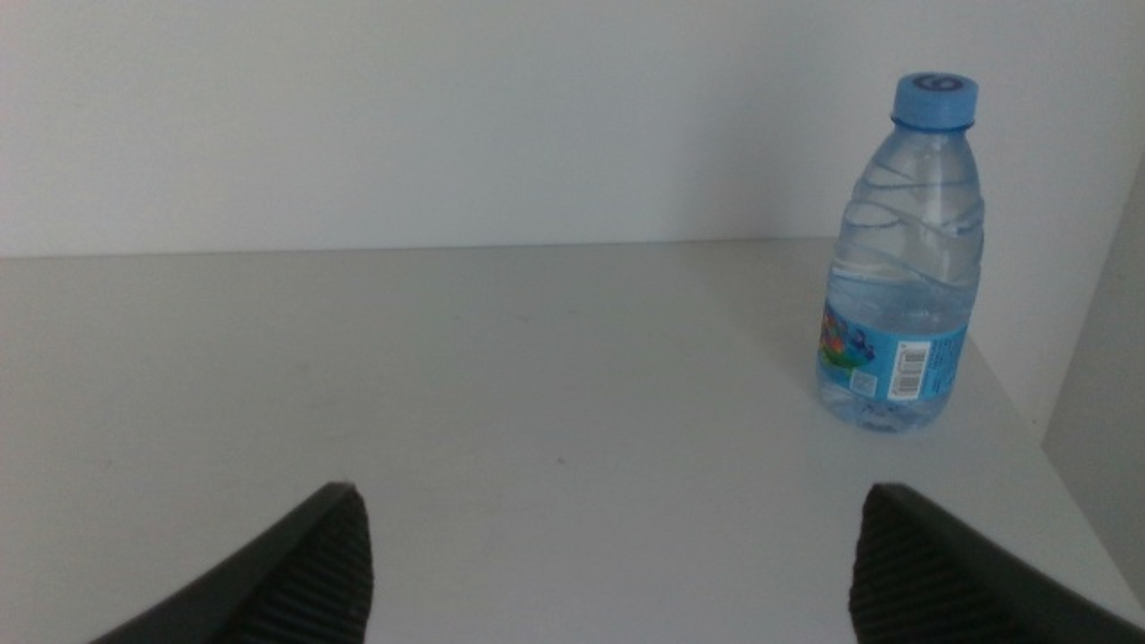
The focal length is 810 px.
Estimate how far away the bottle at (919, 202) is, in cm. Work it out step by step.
Physical span ≈ 16.6 cm
Edge pixels: (874, 428), (945, 73)
Apparent span = √((945 - 874)² + (428 - 73)²) = 362 px
Depth = focal length · physical span / apparent span = 810 · 16.6 / 362 = 37.1 cm
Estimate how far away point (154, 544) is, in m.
0.36
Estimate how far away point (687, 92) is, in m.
0.51
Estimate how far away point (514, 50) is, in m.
0.50
